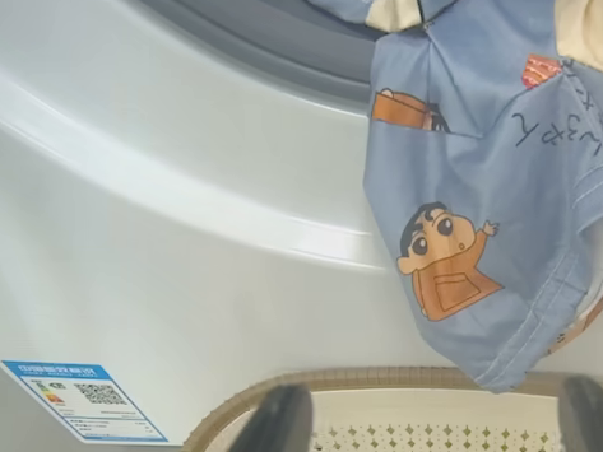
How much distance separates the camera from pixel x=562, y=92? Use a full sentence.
Pixel x=562, y=92 sits 208mm from the camera.
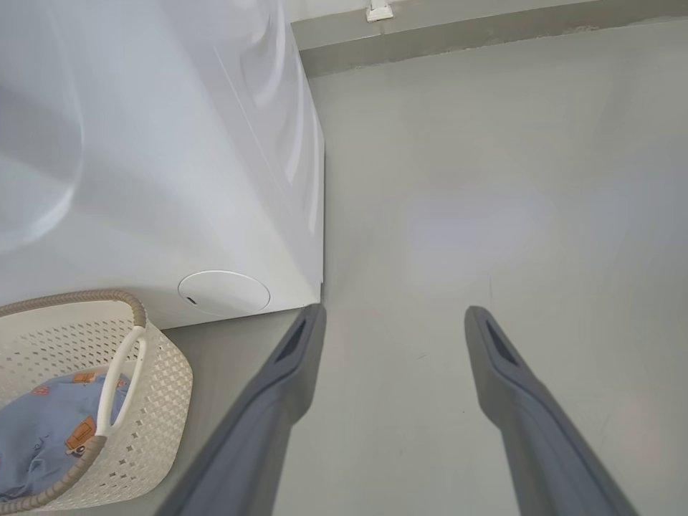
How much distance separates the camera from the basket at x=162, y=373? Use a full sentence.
The basket at x=162, y=373 sits 403mm from the camera.
